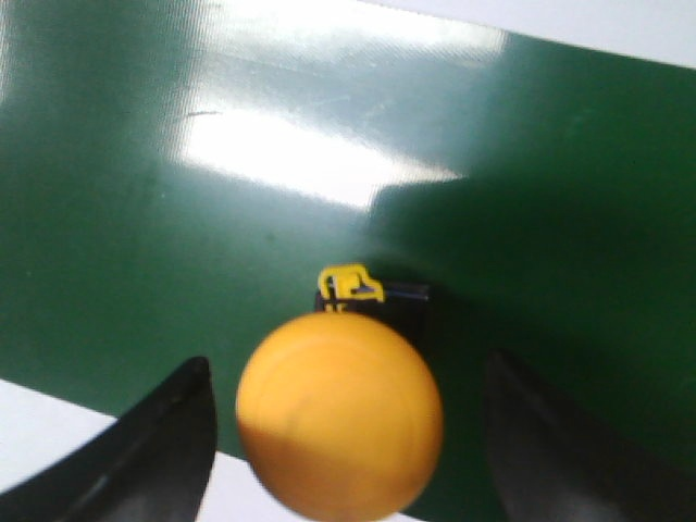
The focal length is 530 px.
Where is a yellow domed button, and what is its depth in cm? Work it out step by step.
Location: (339, 407)
Opposite edges: (237, 417), (442, 417)
Size in pixels = 442 − 237 = 205 px
Physical size ≈ 4.0 cm
Distance = focal length × physical size ÷ size in pixels = 530 × 4.0 ÷ 205 = 10.3 cm
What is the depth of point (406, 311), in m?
0.147
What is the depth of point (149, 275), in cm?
17.9
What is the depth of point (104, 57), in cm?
17.6
